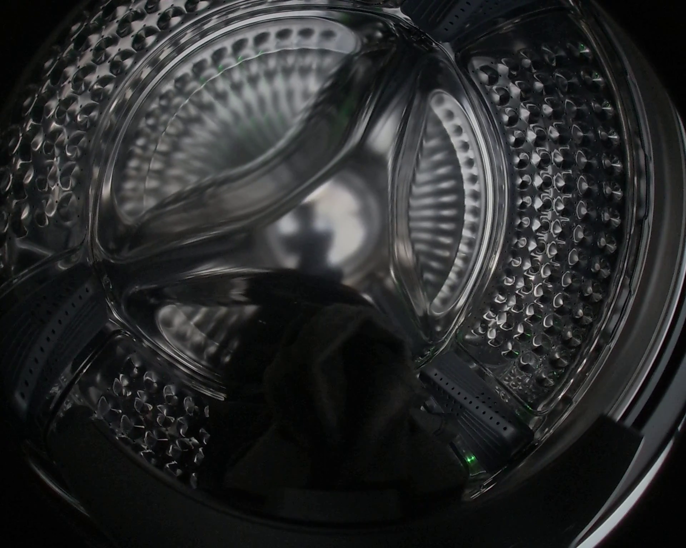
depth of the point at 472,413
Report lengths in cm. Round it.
Relative to the camera, the point at 472,413 sits at a depth of 15 cm.
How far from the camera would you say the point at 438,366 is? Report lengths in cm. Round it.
The distance between the lens and the point at 438,366 is 22 cm.
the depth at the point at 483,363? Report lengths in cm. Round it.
From where the picture was taken, the point at 483,363 is about 21 cm away.
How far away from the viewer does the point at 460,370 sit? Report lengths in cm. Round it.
From where the picture was taken, the point at 460,370 is about 21 cm away.
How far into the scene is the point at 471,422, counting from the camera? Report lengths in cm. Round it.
The point at 471,422 is at a depth of 15 cm.
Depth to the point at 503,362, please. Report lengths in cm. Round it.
Measured from the camera, the point at 503,362 is 18 cm away.
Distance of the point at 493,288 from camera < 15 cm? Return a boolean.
false
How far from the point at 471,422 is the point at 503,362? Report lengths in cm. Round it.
As the crow flies, the point at 503,362 to the point at 471,422 is 9 cm.
